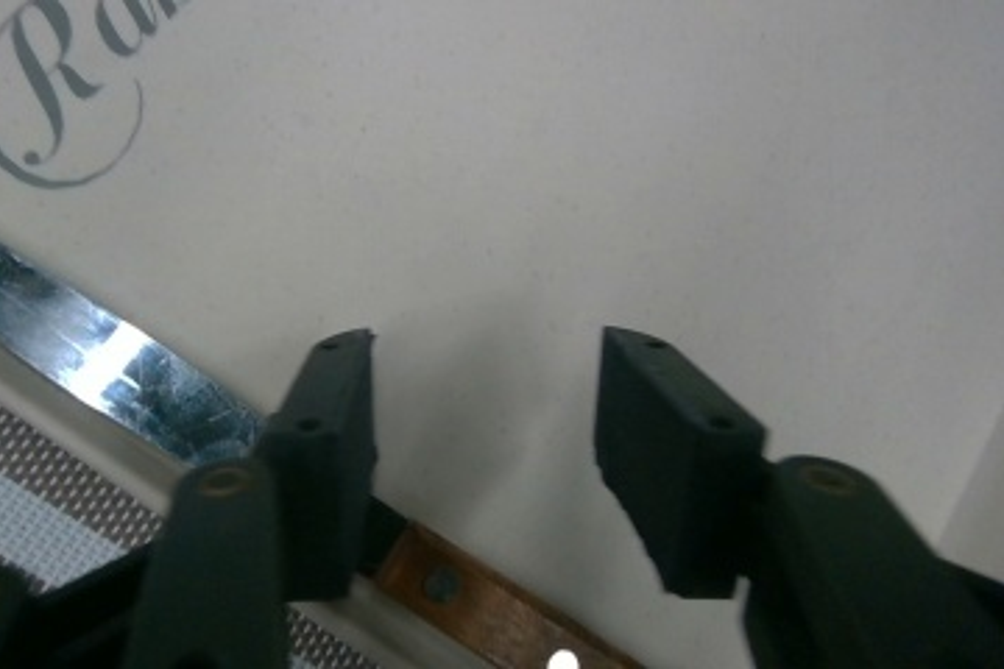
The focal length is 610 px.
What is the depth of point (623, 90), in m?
0.14
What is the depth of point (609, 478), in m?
0.10
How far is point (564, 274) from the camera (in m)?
0.13
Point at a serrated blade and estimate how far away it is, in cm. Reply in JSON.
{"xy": [79, 344], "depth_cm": 11.1}
